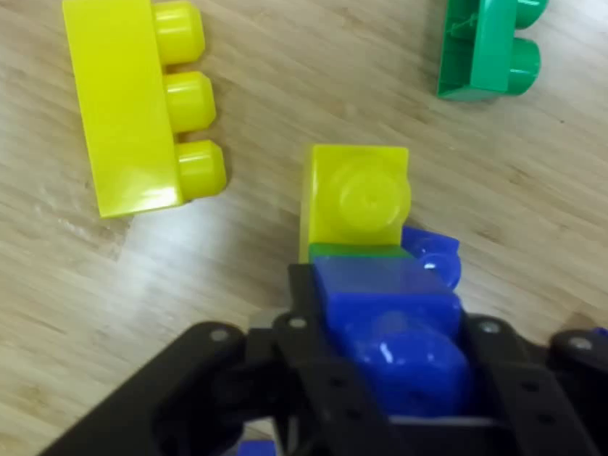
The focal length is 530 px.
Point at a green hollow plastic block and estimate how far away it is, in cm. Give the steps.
Location: (496, 3)
Edge pixels: (444, 31), (528, 40)
Size in pixels = √((528 − 444)² + (40 − 31)²) = 84 px
Physical size ≈ 3.8 cm
Distance from the camera = focal length × physical size ÷ size in pixels = 530 × 3.8 ÷ 84 = 24.0 cm
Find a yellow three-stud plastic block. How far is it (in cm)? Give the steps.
Location: (132, 36)
Edge pixels: (80, 109), (211, 87)
Size in pixels = √((211 − 80)² + (109 − 87)²) = 133 px
Physical size ≈ 5.8 cm
Distance from the camera = focal length × physical size ÷ size in pixels = 530 × 5.8 ÷ 133 = 23.1 cm
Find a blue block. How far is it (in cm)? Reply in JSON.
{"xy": [432, 246], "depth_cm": 21.7}
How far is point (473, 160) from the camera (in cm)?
27.3
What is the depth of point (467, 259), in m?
0.28
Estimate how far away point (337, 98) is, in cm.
26.6
